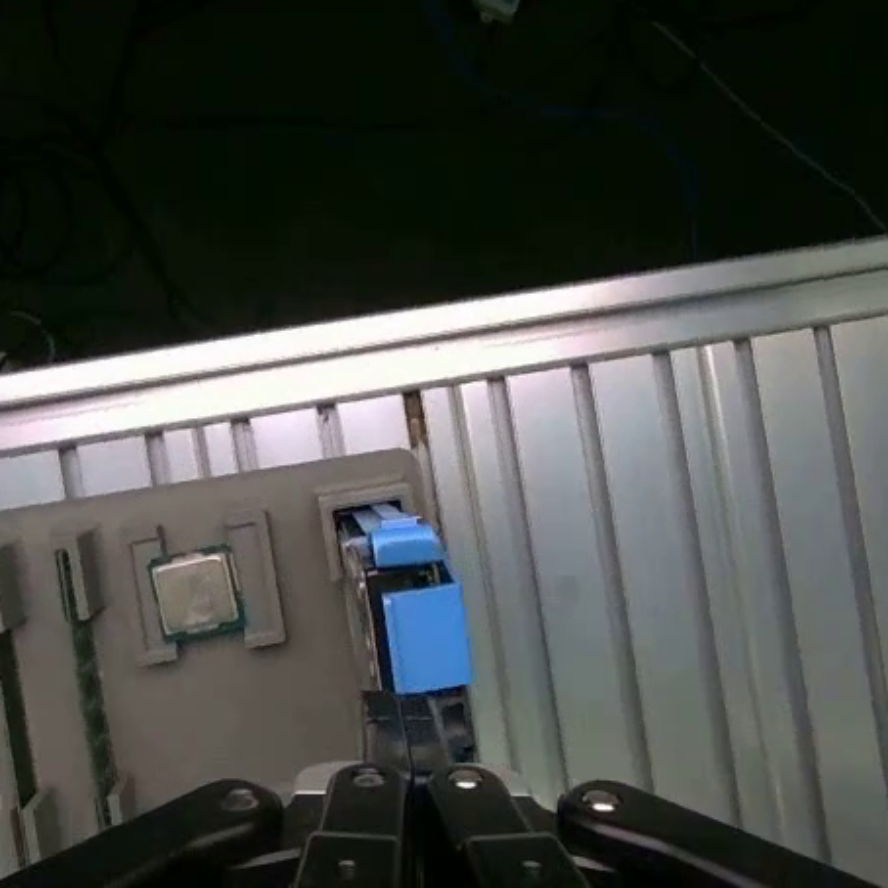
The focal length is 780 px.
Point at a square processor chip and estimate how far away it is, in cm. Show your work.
Position in the image: (196, 591)
Opposite edges: (188, 554), (203, 632)
Apparent size = sqrt((203 - 188)^2 + (632 - 554)^2) = 79 px
Physical size: about 3.5 cm
Depth = focal length * physical size / apparent size = 780 * 3.5 / 79 = 34.6 cm
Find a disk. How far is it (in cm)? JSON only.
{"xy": [421, 622], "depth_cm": 19.8}
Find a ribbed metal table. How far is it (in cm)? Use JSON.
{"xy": [709, 517], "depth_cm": 36.3}
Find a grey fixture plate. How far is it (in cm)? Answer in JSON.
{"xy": [278, 722], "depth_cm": 34.5}
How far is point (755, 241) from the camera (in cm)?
120.8
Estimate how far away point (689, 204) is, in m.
1.203
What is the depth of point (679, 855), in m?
0.097
